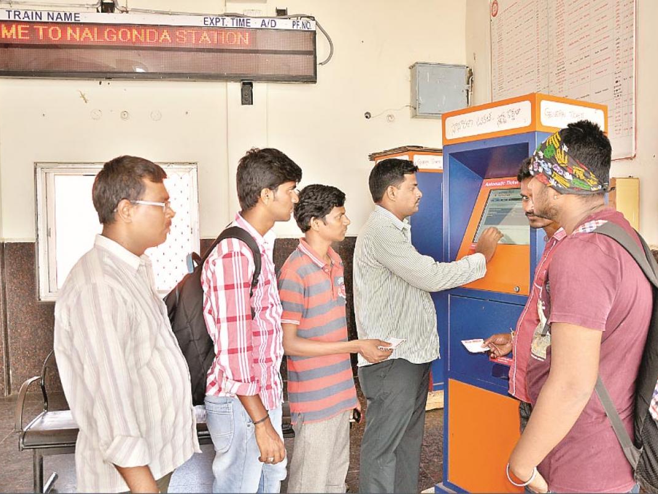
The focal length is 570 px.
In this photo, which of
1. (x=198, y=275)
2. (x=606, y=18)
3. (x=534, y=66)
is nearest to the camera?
(x=198, y=275)

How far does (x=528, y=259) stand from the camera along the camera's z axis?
2306mm

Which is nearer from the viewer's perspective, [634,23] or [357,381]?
[634,23]

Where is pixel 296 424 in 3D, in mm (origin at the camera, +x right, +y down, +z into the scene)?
(-120, 667, 2133)

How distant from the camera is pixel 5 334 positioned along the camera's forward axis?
4.63 meters

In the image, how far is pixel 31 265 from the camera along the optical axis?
15.3 feet

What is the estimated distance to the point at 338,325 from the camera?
2258 mm

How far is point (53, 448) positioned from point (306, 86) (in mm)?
3396

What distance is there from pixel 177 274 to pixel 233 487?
11.1 feet

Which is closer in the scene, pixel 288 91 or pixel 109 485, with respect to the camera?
pixel 109 485

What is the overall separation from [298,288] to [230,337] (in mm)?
540

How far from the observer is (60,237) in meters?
4.70

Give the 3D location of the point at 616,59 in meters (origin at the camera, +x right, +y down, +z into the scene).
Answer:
(1.63, -1.06, 3.16)

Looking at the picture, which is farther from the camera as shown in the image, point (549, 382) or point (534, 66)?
point (534, 66)

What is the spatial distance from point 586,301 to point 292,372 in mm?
1251

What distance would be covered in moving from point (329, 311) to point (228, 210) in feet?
9.21

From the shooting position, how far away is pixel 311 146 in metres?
4.97

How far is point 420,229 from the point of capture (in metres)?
4.15

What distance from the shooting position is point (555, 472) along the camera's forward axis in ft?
4.66

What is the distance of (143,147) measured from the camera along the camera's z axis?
478 cm

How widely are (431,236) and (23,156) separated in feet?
11.0

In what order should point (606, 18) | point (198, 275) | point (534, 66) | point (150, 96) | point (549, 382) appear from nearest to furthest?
point (549, 382), point (198, 275), point (606, 18), point (534, 66), point (150, 96)

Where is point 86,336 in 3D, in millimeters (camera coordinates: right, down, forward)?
(-558, 205, 1317)
